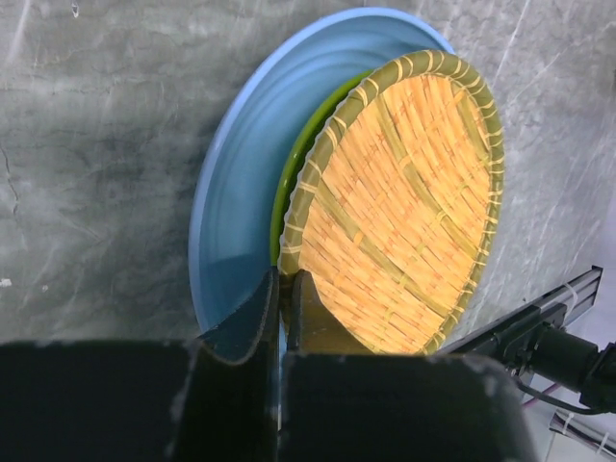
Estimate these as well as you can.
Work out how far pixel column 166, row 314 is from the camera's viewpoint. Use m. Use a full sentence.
The camera sees pixel column 166, row 314 at a depth of 0.160 meters.

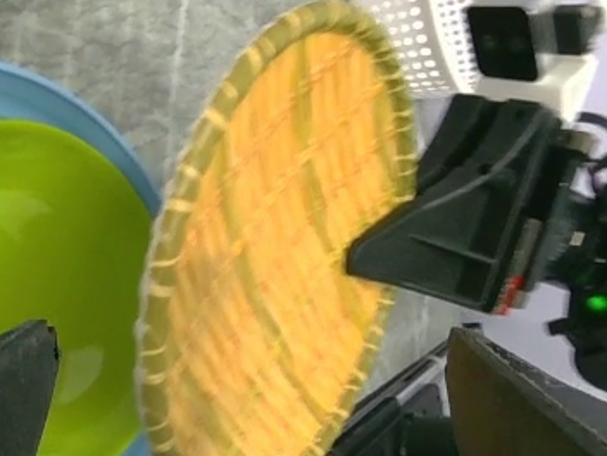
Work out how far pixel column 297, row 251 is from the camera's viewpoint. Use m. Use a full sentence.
The camera sees pixel column 297, row 251 at a depth of 0.247 meters.

